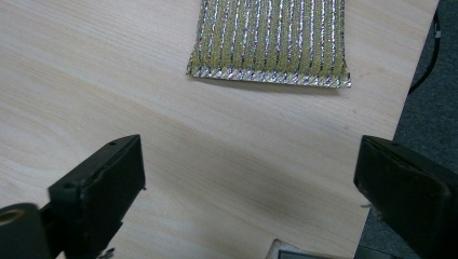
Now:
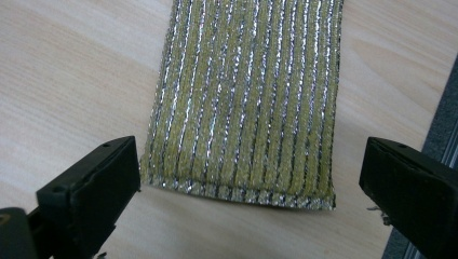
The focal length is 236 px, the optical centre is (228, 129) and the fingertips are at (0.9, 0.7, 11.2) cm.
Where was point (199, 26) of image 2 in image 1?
out of view
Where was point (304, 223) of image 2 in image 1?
[326, 106]
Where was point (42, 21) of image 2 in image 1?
out of view
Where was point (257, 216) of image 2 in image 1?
[287, 101]
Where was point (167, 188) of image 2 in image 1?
[212, 77]
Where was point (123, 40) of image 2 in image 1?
out of view
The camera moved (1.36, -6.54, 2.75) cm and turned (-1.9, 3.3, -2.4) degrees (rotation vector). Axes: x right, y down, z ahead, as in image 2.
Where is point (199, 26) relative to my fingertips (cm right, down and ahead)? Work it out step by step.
Same point in image 1: out of view, so can't triangulate
Depth ≈ 12.9 cm
Right of the camera = (x − centre x) × depth ÷ focal length = (199 − 228) × 12.9 ÷ 236 = -1.6 cm
Down from the camera = (y − centre y) × depth ÷ focal length = (26 − 129) × 12.9 ÷ 236 = -5.6 cm
From the fingertips = (right, down, depth) − fingertips = (-1.6, -5.6, 12.9) − (0.9, 0.7, 11.2) = (-2.5, -6.3, 1.7) cm
Between the fingers? no
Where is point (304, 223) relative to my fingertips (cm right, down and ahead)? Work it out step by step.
Same point in image 1: (326, 106)
Lens distortion: small
Corrected for the turn = (326, 106) rotated by (1.9, -3.3, 2.4) degrees = (312, 102)
Parallax in y = 102 − 223 = -121 px
Pixels from centre = 102 − 129 = -27 px
Depth = (focal length × move down − pixels from centre × move ahead) ÷ parallax = (236 × (-6.54) − (-27) × 2.75) ÷ (-121) = (-1543.44 − (-74.25)) ÷ (-121) = -1469.19 ÷ (-121) = 12.1 cm
Right of the camera = (x − centre x) × depth ÷ focal length = (304 − 228) × 12.1 ÷ 236 = 3.9 cm
Down from the camera = (y − centre y) × depth ÷ focal length = (223 − 129) × 12.1 ÷ 236 = 4.8 cm
From the fingertips = (right, down, depth) − fingertips = (3.9, 4.8, 12.1) − (0.9, 0.7, 11.2) = (3.0, 4.1, 0.9) cm
Between the fingers? no
